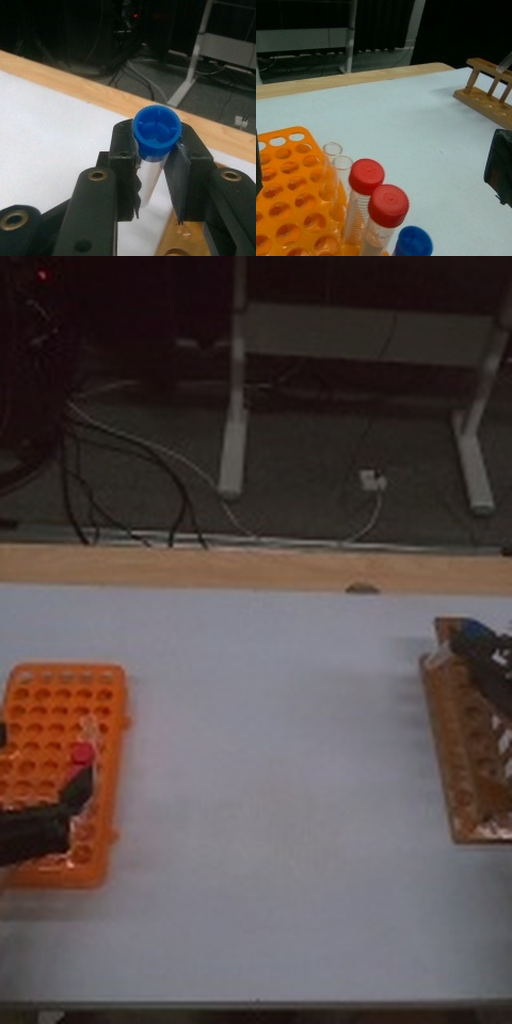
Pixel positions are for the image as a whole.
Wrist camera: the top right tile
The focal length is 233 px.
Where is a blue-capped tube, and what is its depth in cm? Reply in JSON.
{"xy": [413, 243], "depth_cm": 11.2}
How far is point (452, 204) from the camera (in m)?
0.28
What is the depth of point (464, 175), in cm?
31.6
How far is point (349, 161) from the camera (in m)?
0.17
